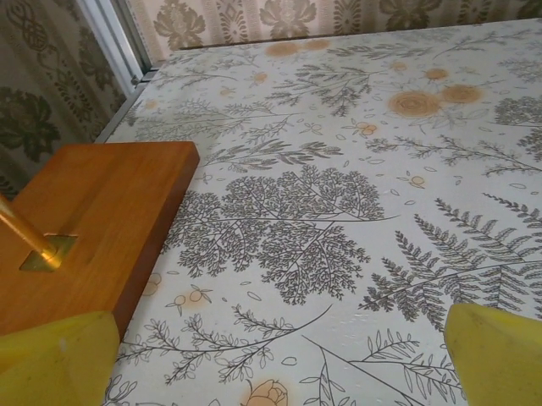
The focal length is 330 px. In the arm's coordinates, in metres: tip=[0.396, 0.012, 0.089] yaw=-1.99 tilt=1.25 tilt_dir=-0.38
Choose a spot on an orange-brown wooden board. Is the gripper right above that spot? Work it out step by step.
Orange-brown wooden board: pixel (93, 228)
Where the gripper would land: (300, 397)
Gap right in the image ~ -0.124 m
Gap up in the image ~ 0.094 m
Image right, in the arm's axes = (cos(yaw), sin(yaw)) = (cos(-1.99), sin(-1.99)) = (-0.407, -0.913)
Image up, in the arm's axes = (-sin(yaw), cos(yaw)) = (0.913, -0.407)
Move = gap right * image right + gap up * image up = -0.124 * (-0.407, -0.913) + 0.094 * (0.913, -0.407) = (0.136, 0.075) m
Target = tip + move = (0.396, 0.012) + (0.136, 0.075) = (0.532, 0.087) m
Length of the move = sqrt(0.136**2 + 0.075**2) = 0.155 m
Lined up (within 0.02 m)? 0.155 >= 0.02, so no
